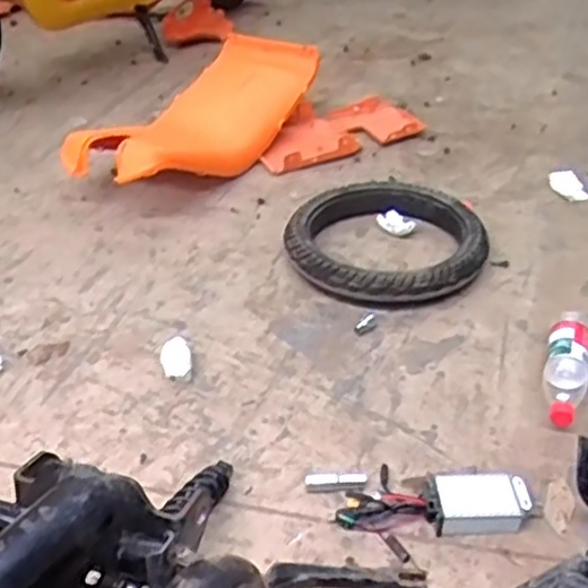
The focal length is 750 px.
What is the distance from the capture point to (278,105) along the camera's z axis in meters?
1.568

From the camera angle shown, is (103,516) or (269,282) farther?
(269,282)

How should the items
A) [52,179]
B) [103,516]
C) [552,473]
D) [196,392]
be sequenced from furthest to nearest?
[52,179]
[196,392]
[552,473]
[103,516]

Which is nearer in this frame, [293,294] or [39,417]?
[39,417]

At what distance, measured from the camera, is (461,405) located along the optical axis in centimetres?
106.8

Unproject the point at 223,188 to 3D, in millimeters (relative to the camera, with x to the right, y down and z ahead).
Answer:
(-141, -211, 1506)

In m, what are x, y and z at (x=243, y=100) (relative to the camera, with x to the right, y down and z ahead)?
(-0.103, -0.399, 1.559)

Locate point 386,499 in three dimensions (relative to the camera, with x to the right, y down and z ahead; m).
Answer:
(0.116, 0.258, 0.924)

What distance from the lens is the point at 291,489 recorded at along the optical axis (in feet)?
3.192

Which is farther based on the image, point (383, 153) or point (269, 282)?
point (383, 153)

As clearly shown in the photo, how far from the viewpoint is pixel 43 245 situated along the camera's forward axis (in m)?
1.370

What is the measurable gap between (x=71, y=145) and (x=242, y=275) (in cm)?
41.7

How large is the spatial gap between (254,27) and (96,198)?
0.890m

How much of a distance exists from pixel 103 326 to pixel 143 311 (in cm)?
6.9

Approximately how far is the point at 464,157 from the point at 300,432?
2.352ft

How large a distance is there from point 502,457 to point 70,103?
1.346m

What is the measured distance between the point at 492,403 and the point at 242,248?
533mm

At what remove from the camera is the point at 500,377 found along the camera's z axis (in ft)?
3.611

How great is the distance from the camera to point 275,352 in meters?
1.160

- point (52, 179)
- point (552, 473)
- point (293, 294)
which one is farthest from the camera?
point (52, 179)

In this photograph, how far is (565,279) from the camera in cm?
122.0

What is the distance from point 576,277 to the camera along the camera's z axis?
1.229 metres

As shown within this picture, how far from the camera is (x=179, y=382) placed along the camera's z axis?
1.121 meters
